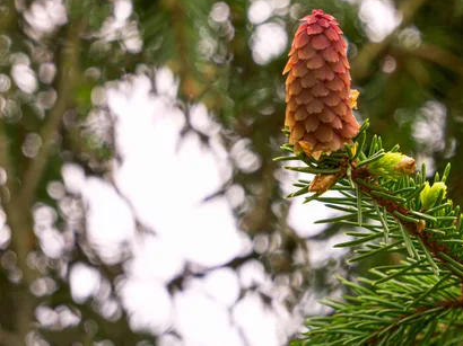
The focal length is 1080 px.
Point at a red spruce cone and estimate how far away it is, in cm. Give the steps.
Position in the image: (319, 88)
Edge pixels: (316, 9), (321, 156)
Size in pixels = √((321 − 316)² + (156 − 9)²) = 147 px
True size ≈ 4.3 cm
Depth = focal length × true size ÷ size in pixels = 1080 × 4.3 ÷ 147 = 31.6 cm
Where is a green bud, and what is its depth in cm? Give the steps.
Position in the image: (392, 166)
Edge pixels: (367, 168), (416, 163)
Size in pixels = √((416 − 367)² + (168 − 163)²) = 49 px
True size ≈ 1.5 cm
Depth = focal length × true size ÷ size in pixels = 1080 × 1.5 ÷ 49 = 33.1 cm
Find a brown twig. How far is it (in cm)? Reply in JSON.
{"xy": [411, 227], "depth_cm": 33.9}
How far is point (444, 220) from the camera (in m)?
0.34
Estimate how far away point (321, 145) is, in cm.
31.9
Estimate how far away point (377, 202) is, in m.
0.33
